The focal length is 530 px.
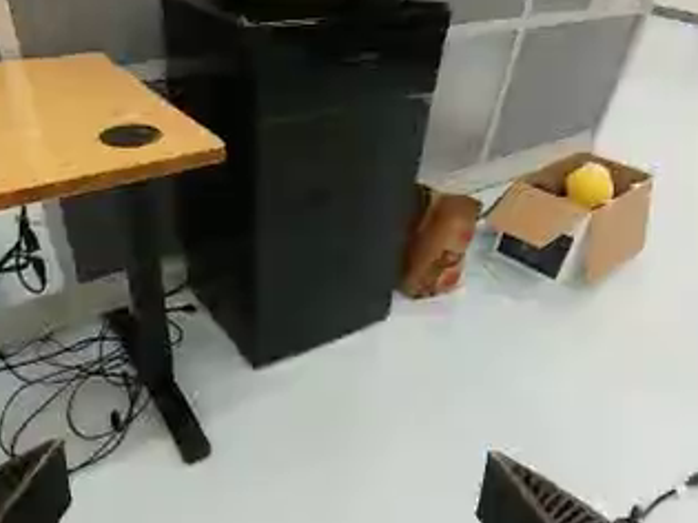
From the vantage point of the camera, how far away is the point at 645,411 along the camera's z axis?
1.356 m

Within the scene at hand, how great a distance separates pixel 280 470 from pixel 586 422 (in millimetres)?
741

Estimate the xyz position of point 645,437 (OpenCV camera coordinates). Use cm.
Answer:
(68.1, 41.3, 128.1)

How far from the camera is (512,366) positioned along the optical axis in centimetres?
143.6

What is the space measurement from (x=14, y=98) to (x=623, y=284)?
1.765 meters

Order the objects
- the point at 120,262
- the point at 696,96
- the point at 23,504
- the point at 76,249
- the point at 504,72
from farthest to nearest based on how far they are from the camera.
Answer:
1. the point at 696,96
2. the point at 504,72
3. the point at 120,262
4. the point at 76,249
5. the point at 23,504

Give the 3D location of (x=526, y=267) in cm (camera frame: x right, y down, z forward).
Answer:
(56.4, 2.8, 183.9)

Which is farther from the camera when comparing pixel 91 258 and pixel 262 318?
pixel 91 258

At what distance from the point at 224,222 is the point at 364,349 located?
1.667ft

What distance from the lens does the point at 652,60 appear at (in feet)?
14.922

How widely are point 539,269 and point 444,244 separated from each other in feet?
1.338

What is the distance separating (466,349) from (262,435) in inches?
24.72

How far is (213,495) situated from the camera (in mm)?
988

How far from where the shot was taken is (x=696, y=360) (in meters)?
1.547

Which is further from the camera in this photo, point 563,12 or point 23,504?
point 563,12

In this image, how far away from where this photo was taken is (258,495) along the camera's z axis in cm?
100.4

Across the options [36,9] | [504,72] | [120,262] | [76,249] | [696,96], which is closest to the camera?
[36,9]

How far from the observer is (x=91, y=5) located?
111.3 centimetres

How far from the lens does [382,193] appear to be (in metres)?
1.290

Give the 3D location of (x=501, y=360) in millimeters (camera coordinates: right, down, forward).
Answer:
(398, 267, 1454)

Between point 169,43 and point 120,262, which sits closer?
point 169,43

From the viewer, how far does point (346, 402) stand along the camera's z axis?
1.259m

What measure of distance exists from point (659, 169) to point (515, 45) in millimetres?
1099
